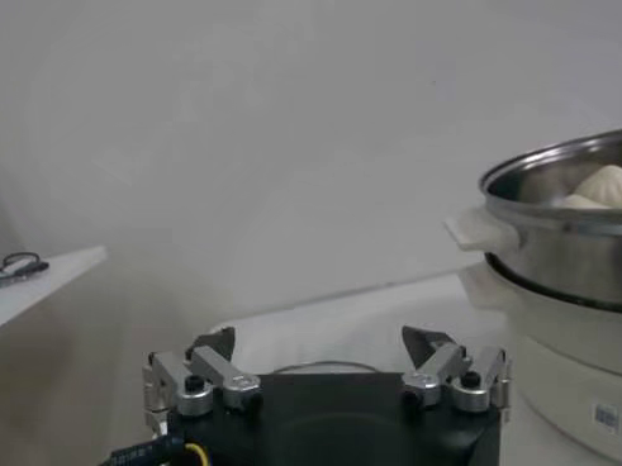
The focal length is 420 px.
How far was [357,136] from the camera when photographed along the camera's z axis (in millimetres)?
694

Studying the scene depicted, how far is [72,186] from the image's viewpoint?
74.3cm

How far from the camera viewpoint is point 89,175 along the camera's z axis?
73.6cm

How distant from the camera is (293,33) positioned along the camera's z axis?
2.167ft

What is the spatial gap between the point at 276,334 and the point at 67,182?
46.9cm

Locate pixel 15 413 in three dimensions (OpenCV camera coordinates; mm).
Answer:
(-656, 400, 886)

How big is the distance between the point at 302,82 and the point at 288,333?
406 millimetres

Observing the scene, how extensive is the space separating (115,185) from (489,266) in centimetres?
63.5

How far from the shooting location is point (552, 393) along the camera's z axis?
0.35 meters

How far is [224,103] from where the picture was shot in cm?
69.3

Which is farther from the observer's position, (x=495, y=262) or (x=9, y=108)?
(x=9, y=108)

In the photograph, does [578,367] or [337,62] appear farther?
[337,62]

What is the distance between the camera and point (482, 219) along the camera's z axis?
370mm

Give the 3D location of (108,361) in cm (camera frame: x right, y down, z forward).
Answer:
(-41.6, 26.4, 83.3)

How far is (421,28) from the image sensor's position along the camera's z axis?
64.6 cm

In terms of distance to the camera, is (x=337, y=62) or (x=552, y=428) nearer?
(x=552, y=428)

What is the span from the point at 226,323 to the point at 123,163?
34.3 centimetres
